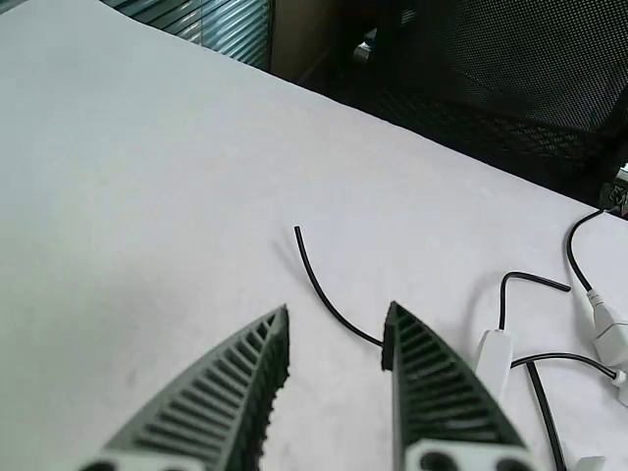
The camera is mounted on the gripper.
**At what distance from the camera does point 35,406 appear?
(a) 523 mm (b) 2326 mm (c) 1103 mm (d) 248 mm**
d

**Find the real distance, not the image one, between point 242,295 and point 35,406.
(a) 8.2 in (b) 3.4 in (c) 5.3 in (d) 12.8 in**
c

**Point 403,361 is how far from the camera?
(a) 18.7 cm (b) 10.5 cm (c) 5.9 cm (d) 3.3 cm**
b

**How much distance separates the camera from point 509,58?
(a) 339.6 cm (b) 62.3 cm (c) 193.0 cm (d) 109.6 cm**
b

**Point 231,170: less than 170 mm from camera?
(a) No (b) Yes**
a

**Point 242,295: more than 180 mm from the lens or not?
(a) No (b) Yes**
b

